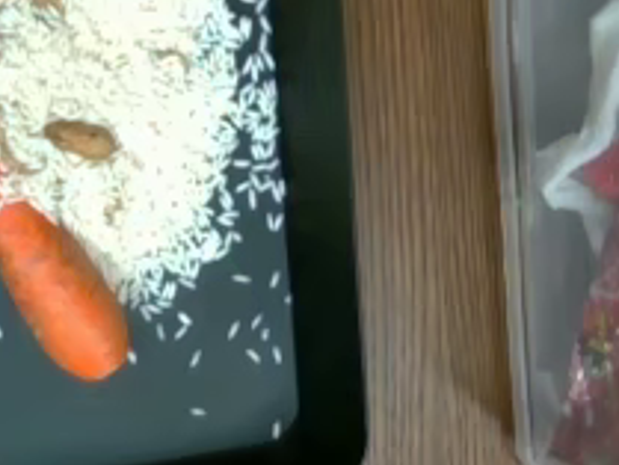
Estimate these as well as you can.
Question: Where along the depth axis is the surface at 404,217, counting from the camera?
Answer: It's about 36.6 cm away.

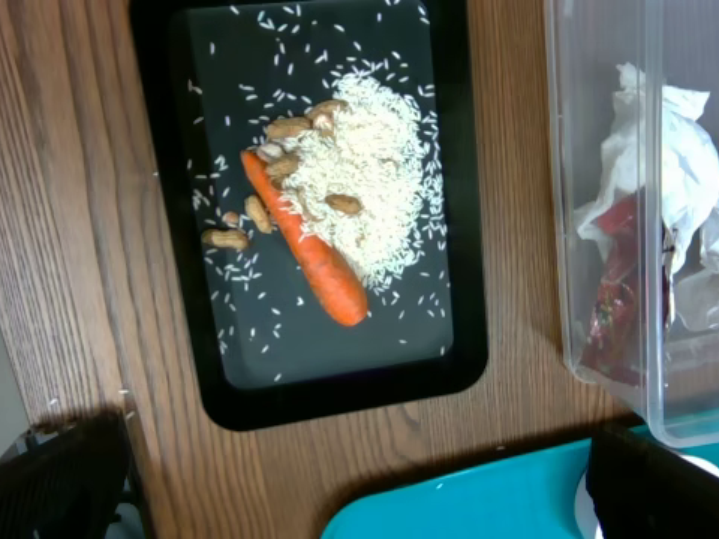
Question: Where along the depth axis is the surface at 568,116, counting from the camera?
Answer: It's about 33.2 cm away.

